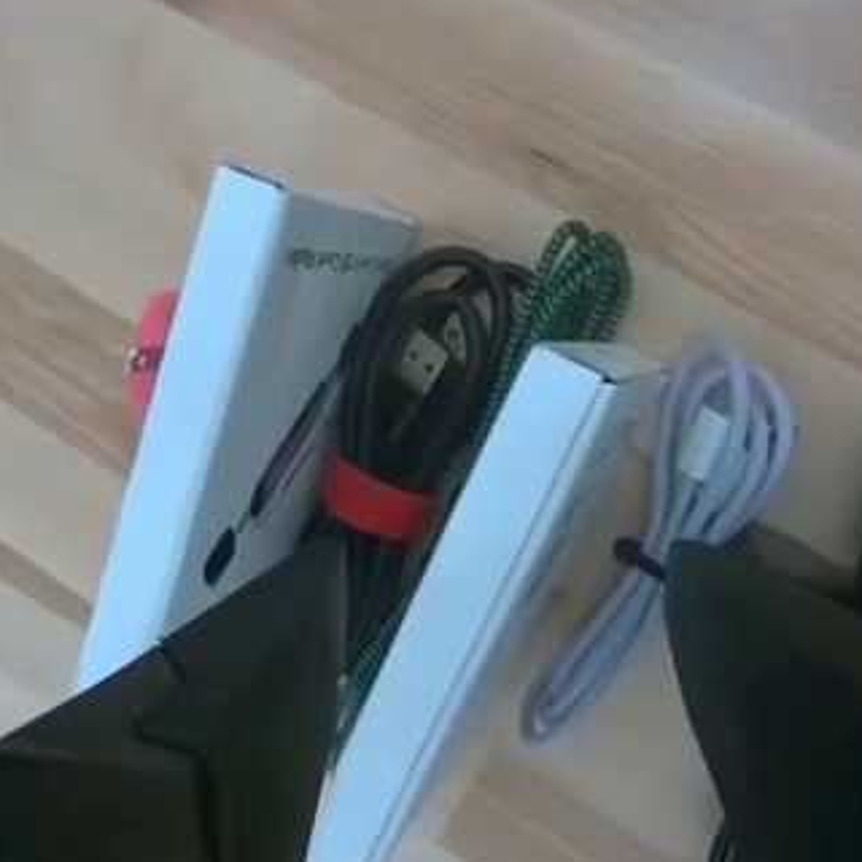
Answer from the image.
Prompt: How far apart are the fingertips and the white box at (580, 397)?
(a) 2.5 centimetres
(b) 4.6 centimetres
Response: b

